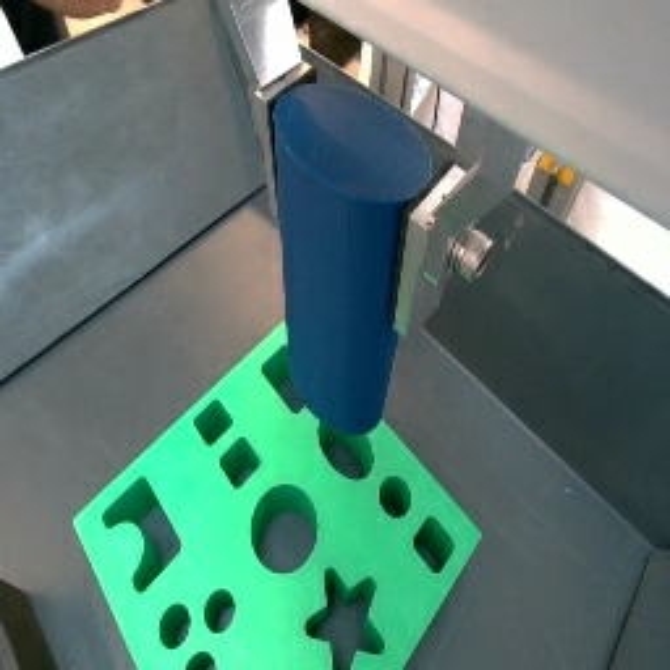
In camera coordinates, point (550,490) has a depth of 0.39 m.
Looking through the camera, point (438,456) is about 0.41 m away.
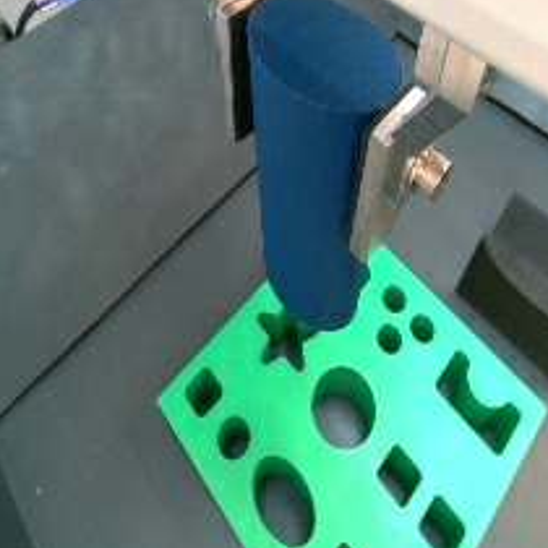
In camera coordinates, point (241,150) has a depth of 0.50 m.
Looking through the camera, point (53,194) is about 0.37 m away.
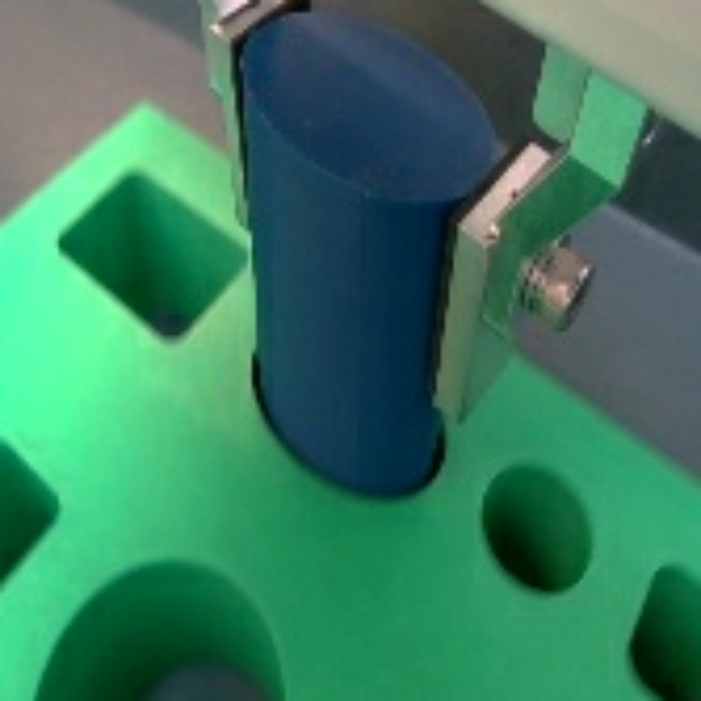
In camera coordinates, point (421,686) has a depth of 0.14 m.
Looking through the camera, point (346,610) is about 0.14 m away.
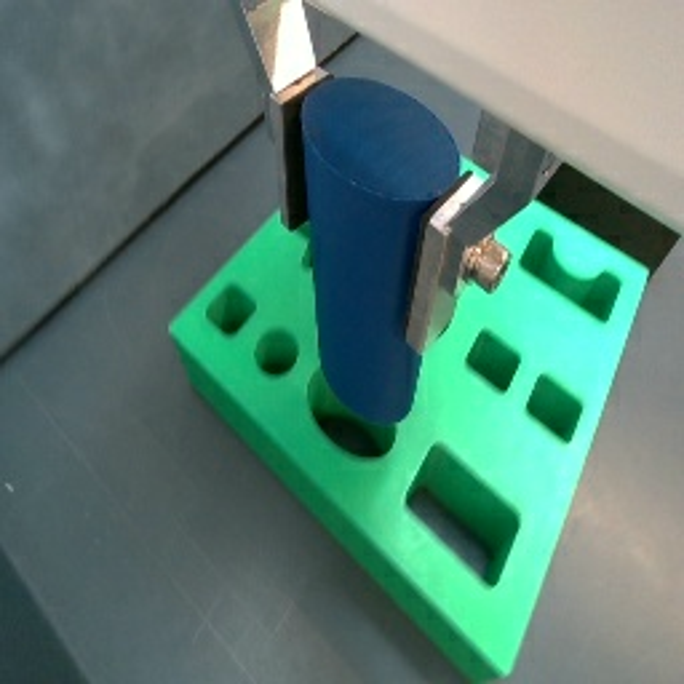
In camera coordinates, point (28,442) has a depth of 0.28 m.
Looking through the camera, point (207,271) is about 0.35 m away.
